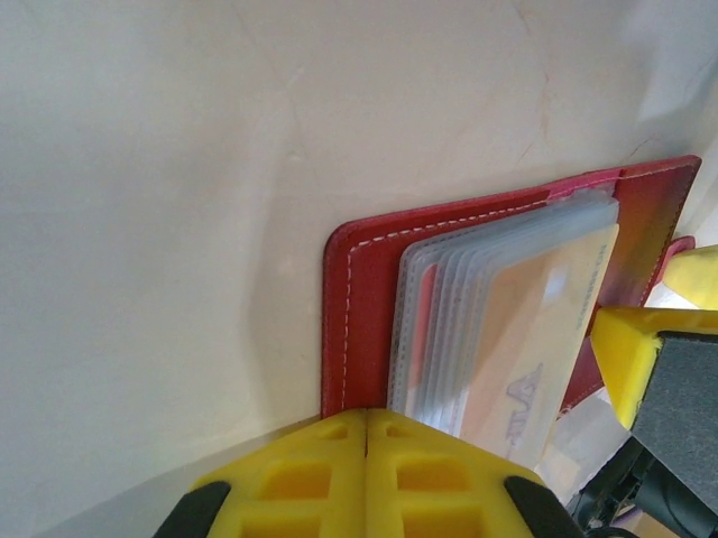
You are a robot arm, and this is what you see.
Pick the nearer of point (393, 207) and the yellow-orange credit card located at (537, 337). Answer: point (393, 207)
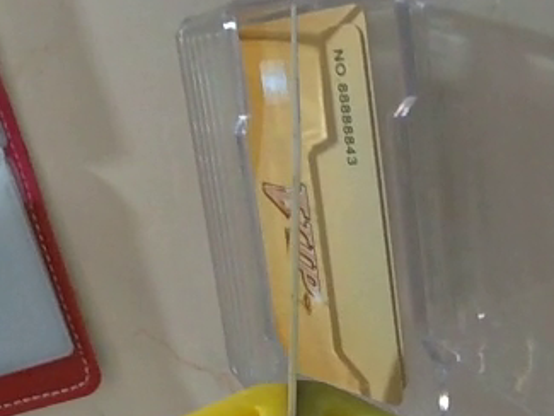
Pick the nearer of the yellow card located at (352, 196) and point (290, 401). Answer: point (290, 401)
